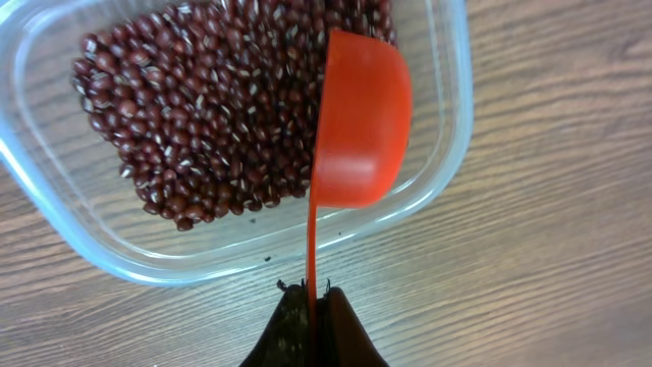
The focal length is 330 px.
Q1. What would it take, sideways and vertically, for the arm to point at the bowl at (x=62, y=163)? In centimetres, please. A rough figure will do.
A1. 14 cm left / 1 cm up

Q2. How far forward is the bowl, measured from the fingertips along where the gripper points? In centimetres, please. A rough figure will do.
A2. 9 cm

